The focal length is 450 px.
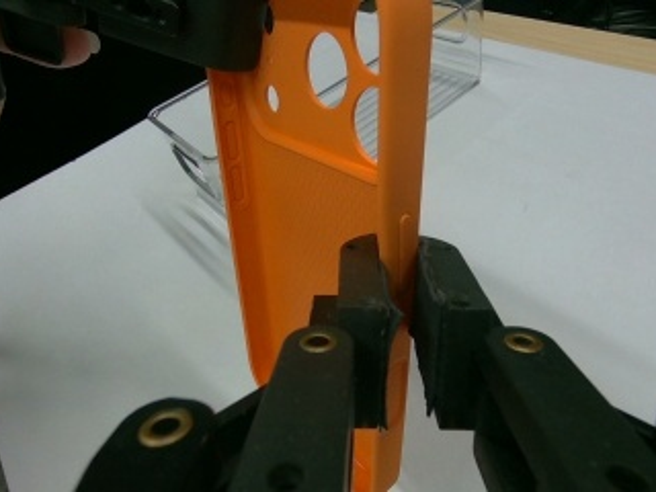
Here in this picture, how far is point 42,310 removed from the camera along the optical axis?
315 millimetres

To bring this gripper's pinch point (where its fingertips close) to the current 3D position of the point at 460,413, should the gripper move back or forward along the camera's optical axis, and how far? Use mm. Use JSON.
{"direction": "back", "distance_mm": 34}

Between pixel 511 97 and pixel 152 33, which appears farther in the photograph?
pixel 511 97

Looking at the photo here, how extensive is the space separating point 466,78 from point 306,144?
0.336m

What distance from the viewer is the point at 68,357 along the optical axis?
28.1 cm

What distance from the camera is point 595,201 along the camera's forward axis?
0.264 m

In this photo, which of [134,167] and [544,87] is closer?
[544,87]

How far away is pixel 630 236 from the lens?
0.794 ft

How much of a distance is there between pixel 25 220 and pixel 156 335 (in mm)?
206

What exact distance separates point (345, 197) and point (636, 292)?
201mm

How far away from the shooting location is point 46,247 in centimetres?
36.2

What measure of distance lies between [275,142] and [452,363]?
0.216ft

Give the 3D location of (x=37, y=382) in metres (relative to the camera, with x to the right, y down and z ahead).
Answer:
(-0.171, 0.081, 0.274)

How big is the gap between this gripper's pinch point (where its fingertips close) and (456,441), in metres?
0.123

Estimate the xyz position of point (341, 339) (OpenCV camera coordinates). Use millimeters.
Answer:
(2, 15, 70)

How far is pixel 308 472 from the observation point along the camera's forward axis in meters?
0.047

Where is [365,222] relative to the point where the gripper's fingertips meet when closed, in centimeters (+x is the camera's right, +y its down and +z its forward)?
(-0.8, -1.1, -1.5)

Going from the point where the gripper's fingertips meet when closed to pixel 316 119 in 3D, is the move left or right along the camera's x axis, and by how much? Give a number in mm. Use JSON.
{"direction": "left", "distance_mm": 19}

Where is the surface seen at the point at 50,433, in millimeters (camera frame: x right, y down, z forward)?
(-148, 101, 249)

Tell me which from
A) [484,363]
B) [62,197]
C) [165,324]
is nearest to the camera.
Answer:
[484,363]

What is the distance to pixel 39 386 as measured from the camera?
0.891 feet

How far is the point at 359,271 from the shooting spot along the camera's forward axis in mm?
83

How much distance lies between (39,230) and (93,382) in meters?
0.178

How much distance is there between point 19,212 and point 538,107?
1.465 feet

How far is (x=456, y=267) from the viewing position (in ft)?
0.284

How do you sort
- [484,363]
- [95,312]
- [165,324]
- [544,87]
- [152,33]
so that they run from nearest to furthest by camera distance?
[484,363] < [152,33] < [165,324] < [95,312] < [544,87]
